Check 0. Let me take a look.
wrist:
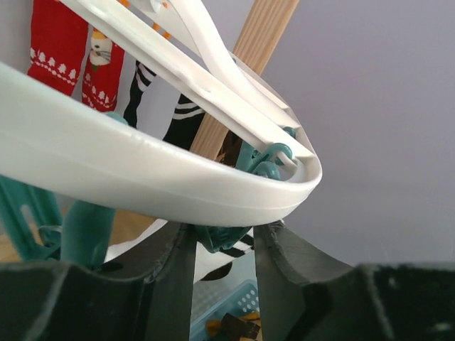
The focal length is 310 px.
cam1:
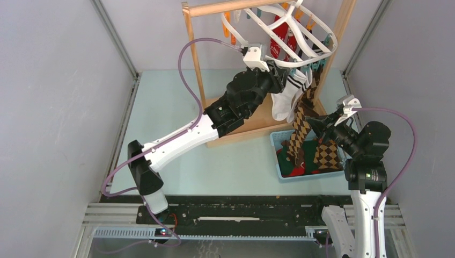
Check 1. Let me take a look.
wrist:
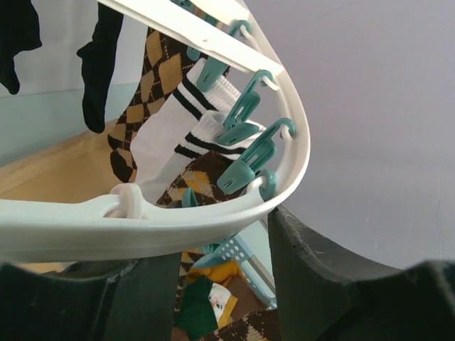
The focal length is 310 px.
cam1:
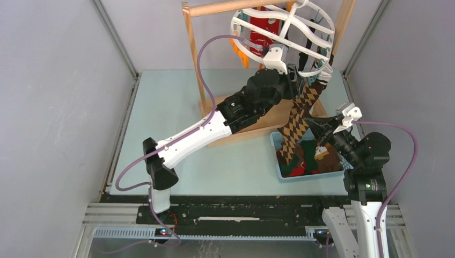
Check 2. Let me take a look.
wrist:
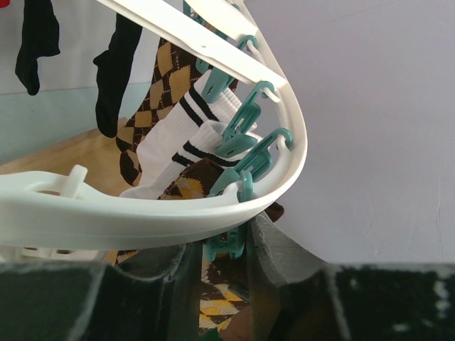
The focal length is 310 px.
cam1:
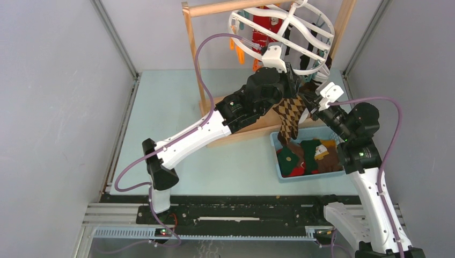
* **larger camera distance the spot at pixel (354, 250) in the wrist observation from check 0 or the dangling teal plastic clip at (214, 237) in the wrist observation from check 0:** The spot at pixel (354, 250) in the wrist observation from check 0
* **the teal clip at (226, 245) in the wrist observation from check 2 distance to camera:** 13.6cm
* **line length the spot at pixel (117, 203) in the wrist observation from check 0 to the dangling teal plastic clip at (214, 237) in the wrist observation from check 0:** 5.4cm
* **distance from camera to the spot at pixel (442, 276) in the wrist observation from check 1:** 3.3cm
